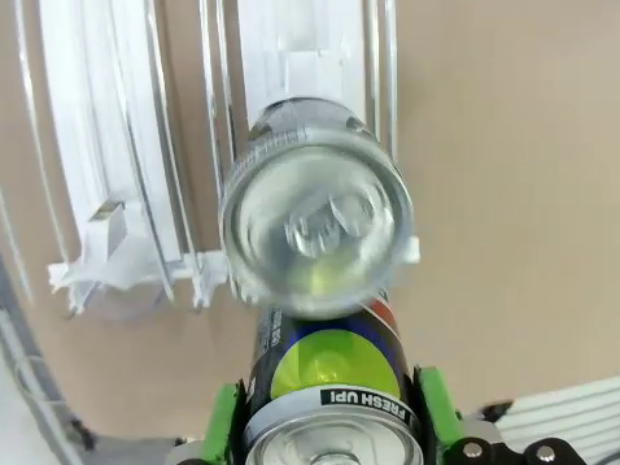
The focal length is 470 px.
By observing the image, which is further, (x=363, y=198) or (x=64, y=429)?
(x=64, y=429)

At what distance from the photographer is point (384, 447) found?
0.116 metres

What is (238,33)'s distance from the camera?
0.776 feet

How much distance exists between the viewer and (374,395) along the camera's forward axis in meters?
0.116

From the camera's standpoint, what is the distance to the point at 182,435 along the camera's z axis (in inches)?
14.09

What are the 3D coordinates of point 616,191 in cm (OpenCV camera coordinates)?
(21.5, -3.3, 28.1)

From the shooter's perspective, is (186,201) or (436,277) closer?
(186,201)

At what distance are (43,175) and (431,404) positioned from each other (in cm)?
26.3

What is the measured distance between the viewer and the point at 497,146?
0.268 meters

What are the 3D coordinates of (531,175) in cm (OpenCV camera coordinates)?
(14.1, -3.8, 27.6)

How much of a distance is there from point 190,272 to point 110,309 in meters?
0.071

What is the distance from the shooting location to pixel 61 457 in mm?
1513

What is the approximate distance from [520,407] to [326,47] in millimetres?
518

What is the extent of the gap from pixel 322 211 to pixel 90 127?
18.9 cm

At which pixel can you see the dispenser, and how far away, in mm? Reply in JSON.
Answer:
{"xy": [104, 129], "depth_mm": 251}

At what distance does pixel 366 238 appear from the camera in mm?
129

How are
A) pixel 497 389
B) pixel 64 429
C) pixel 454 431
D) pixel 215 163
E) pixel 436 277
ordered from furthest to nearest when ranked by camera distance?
pixel 64 429
pixel 497 389
pixel 436 277
pixel 215 163
pixel 454 431

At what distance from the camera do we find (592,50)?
24.2 cm
